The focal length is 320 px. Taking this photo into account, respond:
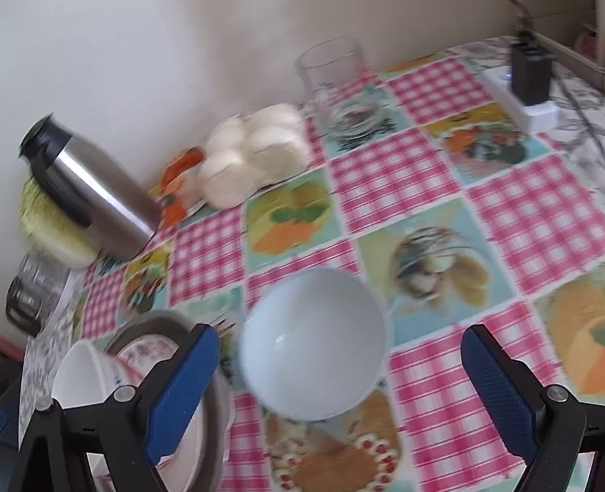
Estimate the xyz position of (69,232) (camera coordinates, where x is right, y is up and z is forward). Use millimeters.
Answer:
(-433, 23, 471)

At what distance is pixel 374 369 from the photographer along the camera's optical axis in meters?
0.194

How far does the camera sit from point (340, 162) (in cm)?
38.1

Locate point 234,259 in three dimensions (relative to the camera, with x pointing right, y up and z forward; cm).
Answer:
(-8.1, -1.6, 37.0)

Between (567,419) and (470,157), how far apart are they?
307 millimetres

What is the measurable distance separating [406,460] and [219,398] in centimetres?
14.6

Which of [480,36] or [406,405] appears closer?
[406,405]

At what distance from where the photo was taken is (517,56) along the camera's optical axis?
23.3 centimetres

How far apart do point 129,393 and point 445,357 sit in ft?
0.713

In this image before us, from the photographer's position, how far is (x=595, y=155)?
0.733ft

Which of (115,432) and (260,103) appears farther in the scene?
(260,103)

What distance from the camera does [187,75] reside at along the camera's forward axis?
0.471 m

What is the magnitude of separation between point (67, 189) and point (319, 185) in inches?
14.64

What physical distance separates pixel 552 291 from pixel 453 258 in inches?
3.72

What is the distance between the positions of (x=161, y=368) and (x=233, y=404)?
0.715 ft

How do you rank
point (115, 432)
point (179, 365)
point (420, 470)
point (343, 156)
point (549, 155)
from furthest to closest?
point (343, 156), point (549, 155), point (420, 470), point (179, 365), point (115, 432)

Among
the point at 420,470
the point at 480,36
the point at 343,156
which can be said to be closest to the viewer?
the point at 420,470

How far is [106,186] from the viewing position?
0.416 m

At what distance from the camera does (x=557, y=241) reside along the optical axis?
0.696 ft

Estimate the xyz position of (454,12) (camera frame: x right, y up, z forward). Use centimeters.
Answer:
(26.1, 42.5, 41.0)

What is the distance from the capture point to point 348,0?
40.2 cm

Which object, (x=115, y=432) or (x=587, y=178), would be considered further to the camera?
(x=587, y=178)

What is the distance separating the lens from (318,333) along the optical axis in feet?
0.815
